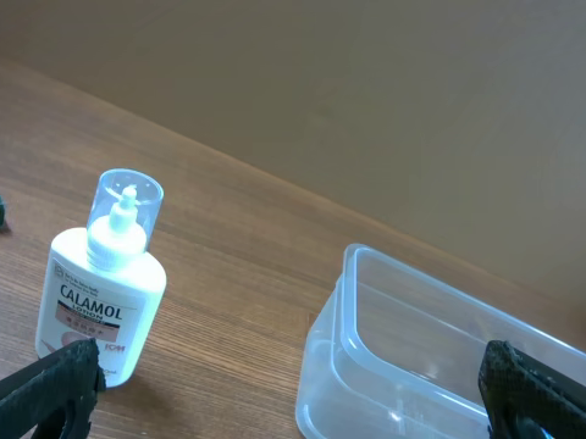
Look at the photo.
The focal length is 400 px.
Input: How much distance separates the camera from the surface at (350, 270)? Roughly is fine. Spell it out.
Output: eleven inches
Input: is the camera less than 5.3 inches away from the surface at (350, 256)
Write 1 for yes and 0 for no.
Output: 0
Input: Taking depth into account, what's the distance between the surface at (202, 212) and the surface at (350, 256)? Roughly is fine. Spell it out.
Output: eight inches
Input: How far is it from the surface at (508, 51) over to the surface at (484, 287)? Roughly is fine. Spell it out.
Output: fourteen inches
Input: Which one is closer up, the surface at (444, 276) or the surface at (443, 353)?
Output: the surface at (443, 353)
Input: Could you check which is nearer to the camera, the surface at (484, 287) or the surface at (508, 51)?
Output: the surface at (508, 51)
